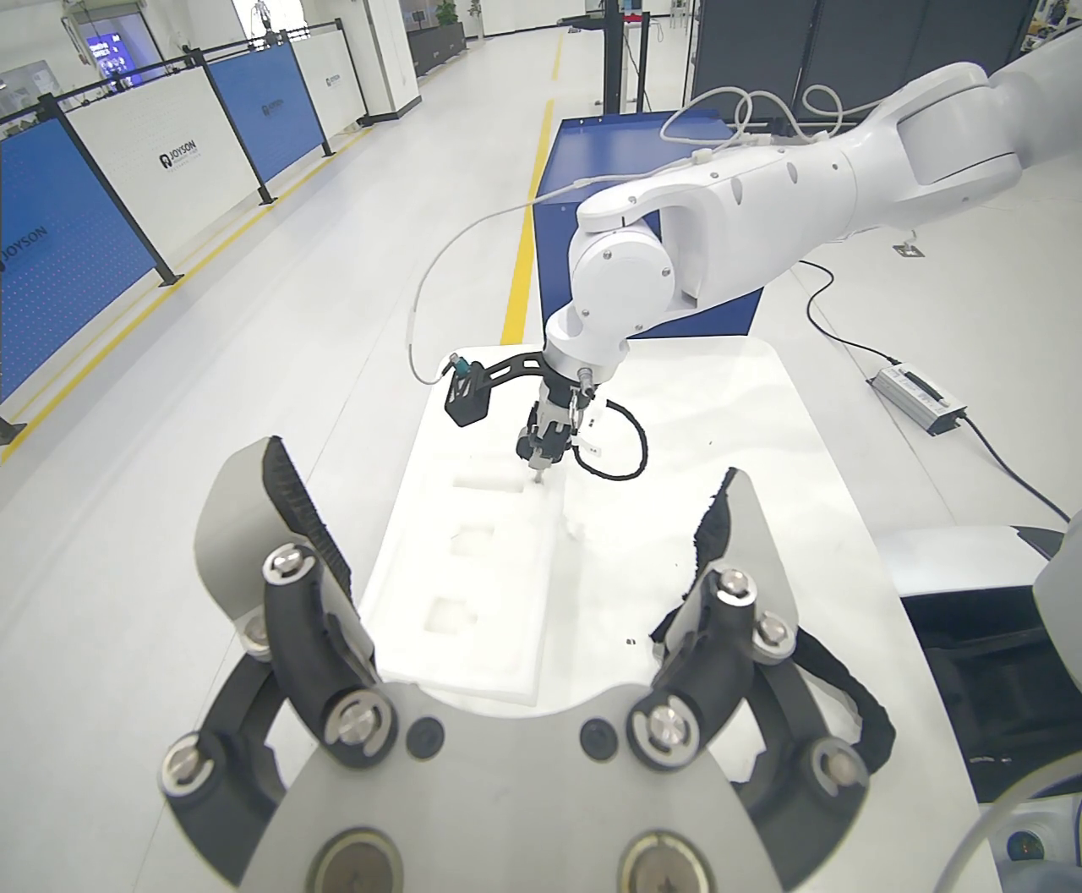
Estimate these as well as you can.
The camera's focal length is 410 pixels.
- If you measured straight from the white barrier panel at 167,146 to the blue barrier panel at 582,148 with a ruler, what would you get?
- approx 134.7 in
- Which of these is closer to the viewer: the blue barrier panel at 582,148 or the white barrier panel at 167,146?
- The blue barrier panel sits closer.
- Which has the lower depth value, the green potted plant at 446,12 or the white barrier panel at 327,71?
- The white barrier panel sits closer.
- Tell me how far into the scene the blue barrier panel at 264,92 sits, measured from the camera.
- Around 131.8 in.
